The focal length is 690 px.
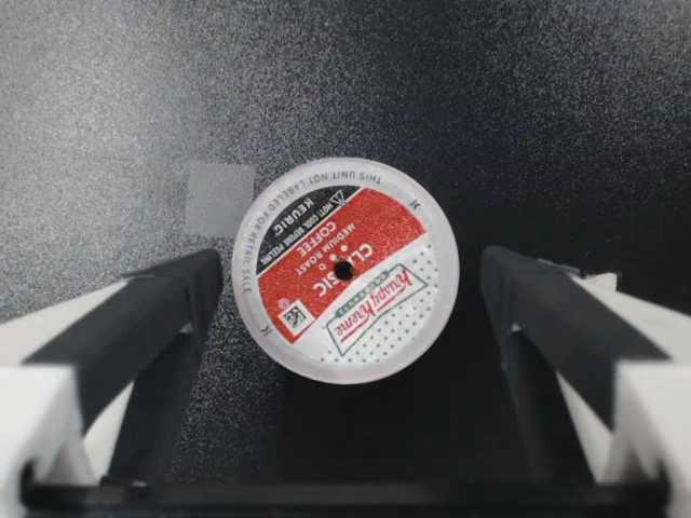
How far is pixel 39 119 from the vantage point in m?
0.195

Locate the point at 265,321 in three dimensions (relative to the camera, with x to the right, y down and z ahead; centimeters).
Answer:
(-1.7, 1.2, 15.2)

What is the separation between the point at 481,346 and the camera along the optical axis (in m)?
0.191

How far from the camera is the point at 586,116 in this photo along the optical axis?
189 millimetres

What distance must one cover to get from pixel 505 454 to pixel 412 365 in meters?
0.036

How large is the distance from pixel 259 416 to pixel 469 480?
0.201 ft

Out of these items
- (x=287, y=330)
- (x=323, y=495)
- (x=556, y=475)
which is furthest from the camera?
(x=287, y=330)

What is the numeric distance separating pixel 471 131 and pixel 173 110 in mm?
84

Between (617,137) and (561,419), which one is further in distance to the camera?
(617,137)

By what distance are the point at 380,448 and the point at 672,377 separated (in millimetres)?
133

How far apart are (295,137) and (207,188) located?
0.028 m

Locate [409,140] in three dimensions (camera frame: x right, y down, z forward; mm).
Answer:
(19, -36, 191)

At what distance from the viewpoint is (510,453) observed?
0.191 metres

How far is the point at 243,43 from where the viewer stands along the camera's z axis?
0.193 m

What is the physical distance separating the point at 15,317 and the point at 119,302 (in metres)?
0.123

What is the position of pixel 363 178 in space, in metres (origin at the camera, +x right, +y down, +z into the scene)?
(0.005, -0.020, 0.150)

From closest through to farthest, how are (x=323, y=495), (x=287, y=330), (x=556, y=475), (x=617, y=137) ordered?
(x=323, y=495), (x=556, y=475), (x=287, y=330), (x=617, y=137)

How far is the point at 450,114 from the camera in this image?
19.1 centimetres

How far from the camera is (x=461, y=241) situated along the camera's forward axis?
0.627ft

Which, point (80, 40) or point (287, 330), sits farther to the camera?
point (80, 40)

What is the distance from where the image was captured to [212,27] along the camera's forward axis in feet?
0.633

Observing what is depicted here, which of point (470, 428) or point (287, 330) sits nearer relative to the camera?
point (287, 330)

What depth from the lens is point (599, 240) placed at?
0.622 feet
